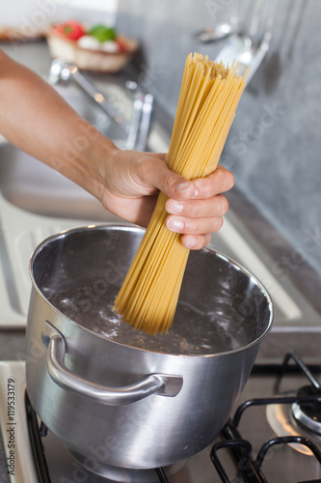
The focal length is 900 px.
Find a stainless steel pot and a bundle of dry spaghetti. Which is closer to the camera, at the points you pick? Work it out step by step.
Stainless steel pot: pixel (129, 364), depth ~ 73.5 cm
Bundle of dry spaghetti: pixel (191, 163), depth ~ 82.8 cm
Comparison: 73.5 < 82.8
Closer to the camera: stainless steel pot
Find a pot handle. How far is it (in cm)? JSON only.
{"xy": [100, 390], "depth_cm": 71.5}
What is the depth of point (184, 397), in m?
0.76
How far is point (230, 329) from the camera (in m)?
0.93
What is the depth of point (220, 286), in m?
0.94
